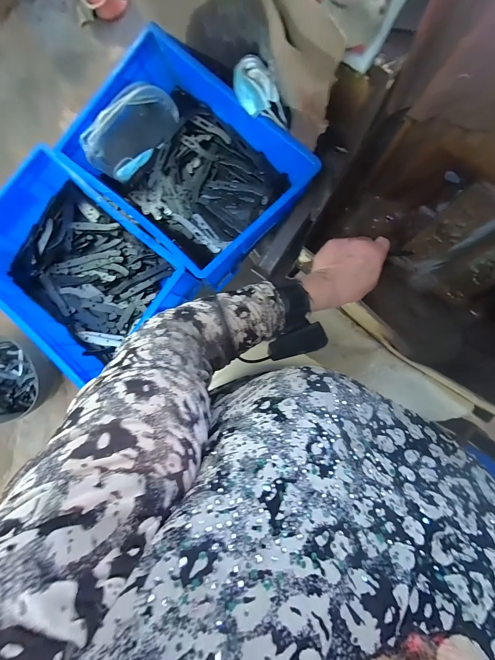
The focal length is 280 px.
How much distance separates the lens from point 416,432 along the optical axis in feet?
0.710

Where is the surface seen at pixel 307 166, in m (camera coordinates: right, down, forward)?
(0.109, -0.296, 0.510)

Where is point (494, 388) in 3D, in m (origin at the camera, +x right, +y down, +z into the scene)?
(0.474, 0.111, 0.540)

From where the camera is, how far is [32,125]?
1.393 m

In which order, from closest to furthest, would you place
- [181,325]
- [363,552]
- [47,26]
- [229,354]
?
[363,552], [181,325], [229,354], [47,26]

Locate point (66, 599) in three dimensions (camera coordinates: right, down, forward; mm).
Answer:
(-56, 84, 88)

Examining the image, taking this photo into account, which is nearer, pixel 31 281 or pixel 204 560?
pixel 204 560

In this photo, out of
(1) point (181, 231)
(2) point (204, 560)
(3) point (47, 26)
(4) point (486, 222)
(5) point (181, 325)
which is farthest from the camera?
(3) point (47, 26)

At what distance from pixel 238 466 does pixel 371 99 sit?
20.87 inches

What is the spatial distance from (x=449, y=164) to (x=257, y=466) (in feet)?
1.694

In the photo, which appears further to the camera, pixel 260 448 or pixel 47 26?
pixel 47 26

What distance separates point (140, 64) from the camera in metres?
0.544

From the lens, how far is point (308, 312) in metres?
0.348

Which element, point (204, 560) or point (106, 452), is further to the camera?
point (106, 452)

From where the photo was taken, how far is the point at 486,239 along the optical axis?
1.383ft

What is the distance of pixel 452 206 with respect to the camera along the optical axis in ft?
1.454

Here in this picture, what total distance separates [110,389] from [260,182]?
0.556 m

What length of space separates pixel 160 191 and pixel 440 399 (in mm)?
702

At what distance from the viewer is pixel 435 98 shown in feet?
1.104

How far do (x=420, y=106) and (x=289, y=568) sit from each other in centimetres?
49.3

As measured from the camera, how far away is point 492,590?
157mm

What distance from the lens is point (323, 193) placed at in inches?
21.99

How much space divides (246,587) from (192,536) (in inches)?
1.14
